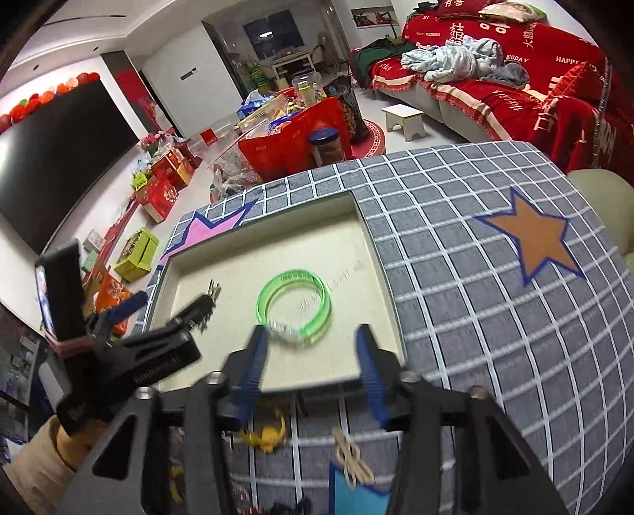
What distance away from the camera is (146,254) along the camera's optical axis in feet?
5.016

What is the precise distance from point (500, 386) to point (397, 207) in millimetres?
236

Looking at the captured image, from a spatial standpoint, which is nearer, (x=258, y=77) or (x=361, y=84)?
(x=361, y=84)

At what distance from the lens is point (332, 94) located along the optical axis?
675 mm

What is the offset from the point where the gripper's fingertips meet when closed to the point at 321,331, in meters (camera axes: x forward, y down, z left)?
(0.093, 0.020, -0.010)

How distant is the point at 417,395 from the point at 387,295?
0.445 feet

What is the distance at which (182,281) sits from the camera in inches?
13.47

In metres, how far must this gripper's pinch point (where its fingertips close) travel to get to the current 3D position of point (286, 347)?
0.104

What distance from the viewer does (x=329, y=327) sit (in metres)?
0.223

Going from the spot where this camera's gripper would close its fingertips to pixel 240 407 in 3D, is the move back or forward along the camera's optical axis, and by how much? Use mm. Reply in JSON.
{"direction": "back", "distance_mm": 58}

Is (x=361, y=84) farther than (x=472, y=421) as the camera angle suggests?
Yes

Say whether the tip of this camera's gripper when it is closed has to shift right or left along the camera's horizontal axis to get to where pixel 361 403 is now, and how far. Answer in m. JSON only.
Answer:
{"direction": "right", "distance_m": 0.040}

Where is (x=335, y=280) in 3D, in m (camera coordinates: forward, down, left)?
(0.252, 0.010, -0.025)

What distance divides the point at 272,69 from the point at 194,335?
5.789 metres

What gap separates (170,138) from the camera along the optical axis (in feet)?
6.978

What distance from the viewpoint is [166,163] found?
1993 mm

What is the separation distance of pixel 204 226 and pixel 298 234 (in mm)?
216

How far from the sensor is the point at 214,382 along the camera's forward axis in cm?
7.5

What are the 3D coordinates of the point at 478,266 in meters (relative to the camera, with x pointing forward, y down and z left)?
(0.205, -0.004, -0.170)

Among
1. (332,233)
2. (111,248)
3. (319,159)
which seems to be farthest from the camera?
(111,248)

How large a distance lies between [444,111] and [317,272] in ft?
4.665

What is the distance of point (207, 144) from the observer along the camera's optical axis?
2.483 ft

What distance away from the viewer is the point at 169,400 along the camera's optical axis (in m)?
0.069

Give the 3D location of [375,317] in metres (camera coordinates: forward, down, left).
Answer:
(0.214, 0.042, -0.060)

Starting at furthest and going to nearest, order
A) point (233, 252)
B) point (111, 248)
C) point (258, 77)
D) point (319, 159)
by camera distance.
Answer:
point (258, 77)
point (111, 248)
point (319, 159)
point (233, 252)

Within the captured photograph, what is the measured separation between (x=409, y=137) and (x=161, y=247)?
6.467 feet

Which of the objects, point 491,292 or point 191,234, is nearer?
point 491,292
